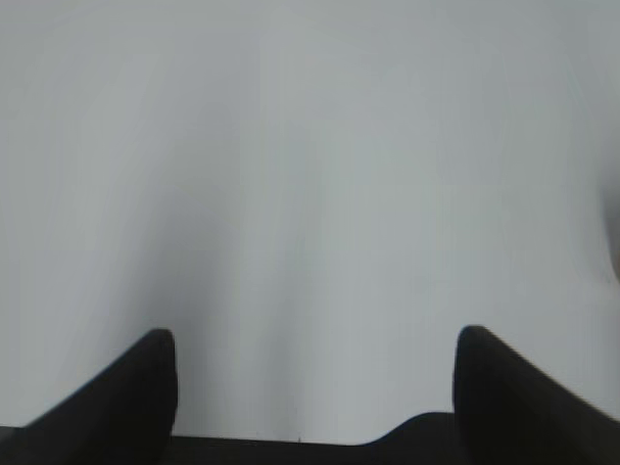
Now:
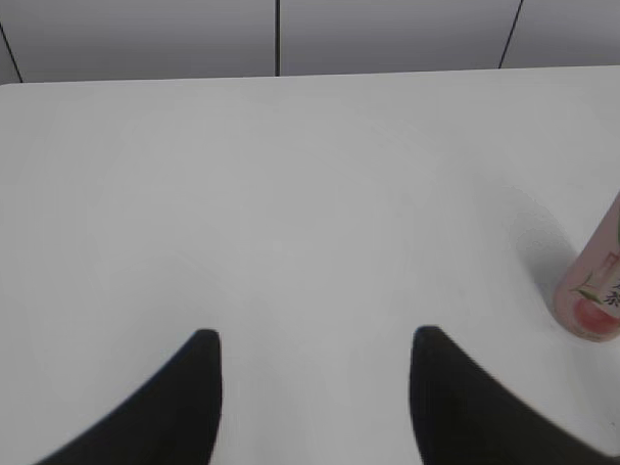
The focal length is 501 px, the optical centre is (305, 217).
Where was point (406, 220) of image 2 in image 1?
[479, 133]
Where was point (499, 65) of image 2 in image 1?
out of view
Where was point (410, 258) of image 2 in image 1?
[471, 182]
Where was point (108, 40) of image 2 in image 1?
out of view
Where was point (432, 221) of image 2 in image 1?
[508, 140]
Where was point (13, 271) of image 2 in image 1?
[38, 109]
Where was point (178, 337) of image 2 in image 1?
[208, 225]
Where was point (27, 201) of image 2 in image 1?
[54, 20]
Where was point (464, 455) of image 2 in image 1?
on the gripper
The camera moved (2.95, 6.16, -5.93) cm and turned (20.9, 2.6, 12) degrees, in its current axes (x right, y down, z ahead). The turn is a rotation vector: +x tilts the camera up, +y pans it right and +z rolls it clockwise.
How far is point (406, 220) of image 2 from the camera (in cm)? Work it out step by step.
Same point in image 1: (479, 133)
Lens distortion: small
Without the rotation = (479, 133) rotated by (-20.9, -2.6, -12) degrees = (451, 285)
Shift in y = 285 - 220 = 65 px
Pixels from centre = 285 - 217 = 68 px
Depth = (focal length · move down - pixels from centre · move ahead) / shift = (501 · 6.16 - 68 · (-5.93)) / 65 = (3086.16 - (-403.24)) / 65 = 3489.4 / 65 = 53.7 cm
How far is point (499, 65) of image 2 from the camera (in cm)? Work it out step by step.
Same point in image 1: out of view, so can't triangulate
Estimated depth ≈ 83.8 cm
